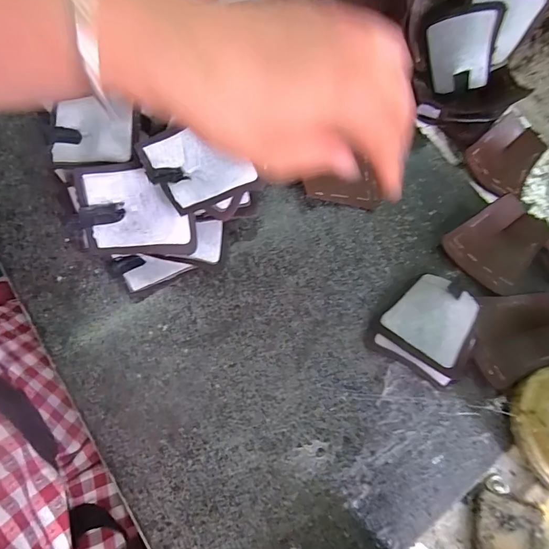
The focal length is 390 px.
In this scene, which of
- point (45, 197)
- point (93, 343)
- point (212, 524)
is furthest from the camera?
point (45, 197)

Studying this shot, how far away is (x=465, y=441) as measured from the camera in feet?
1.019

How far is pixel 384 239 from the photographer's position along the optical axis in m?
0.356

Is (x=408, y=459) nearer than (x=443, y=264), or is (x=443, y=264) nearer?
(x=408, y=459)

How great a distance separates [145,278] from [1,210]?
0.142 metres

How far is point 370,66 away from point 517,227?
0.255 metres

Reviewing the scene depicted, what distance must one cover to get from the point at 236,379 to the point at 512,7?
1.365 feet

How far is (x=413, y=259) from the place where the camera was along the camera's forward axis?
0.353 meters

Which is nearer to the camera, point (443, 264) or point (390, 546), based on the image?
point (390, 546)

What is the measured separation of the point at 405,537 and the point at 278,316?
0.187 meters

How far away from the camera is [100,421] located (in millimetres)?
297

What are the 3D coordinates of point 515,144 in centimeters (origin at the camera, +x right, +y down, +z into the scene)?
(25.0, -13.5, 40.7)

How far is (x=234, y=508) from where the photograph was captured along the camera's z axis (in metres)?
0.286

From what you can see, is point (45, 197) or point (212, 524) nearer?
point (212, 524)

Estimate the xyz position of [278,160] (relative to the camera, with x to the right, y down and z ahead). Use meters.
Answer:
(0.002, -0.056, 0.195)

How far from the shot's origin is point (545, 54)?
0.388m

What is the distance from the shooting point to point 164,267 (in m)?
0.331

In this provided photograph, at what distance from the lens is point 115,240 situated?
0.289 meters

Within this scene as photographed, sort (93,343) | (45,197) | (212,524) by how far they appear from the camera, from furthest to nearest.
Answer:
(45,197)
(93,343)
(212,524)

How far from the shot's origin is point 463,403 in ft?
1.047

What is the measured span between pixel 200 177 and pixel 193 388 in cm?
16.3

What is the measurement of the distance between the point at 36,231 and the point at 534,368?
427 millimetres

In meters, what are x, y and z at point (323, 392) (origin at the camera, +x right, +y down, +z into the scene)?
(0.039, 0.094, 0.314)
